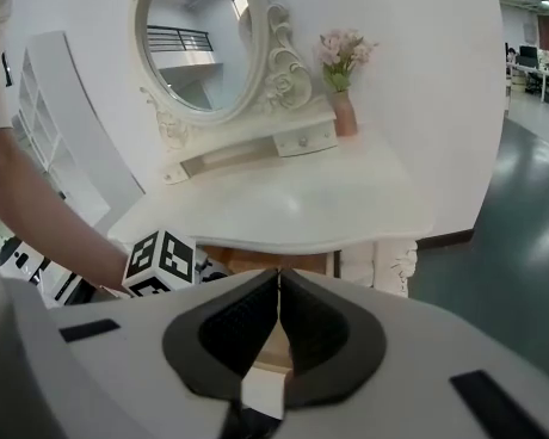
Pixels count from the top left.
Query: Which one is farther, camera-wise: pixel [166, 91] or the dressing table near [291, 197]?
A. the dressing table near [291, 197]
B. pixel [166, 91]
Result: B.
Query: Which one is farther, camera-wise: pixel [332, 221] or pixel [159, 220]?
A. pixel [332, 221]
B. pixel [159, 220]
Result: B.
Query: Which one is farther, camera-wise: pixel [287, 189] or pixel [420, 233]?
A. pixel [287, 189]
B. pixel [420, 233]
Result: A.
Query: Which one is farther, camera-wise: pixel [158, 53] or pixel [283, 233]?
A. pixel [283, 233]
B. pixel [158, 53]
Result: B.
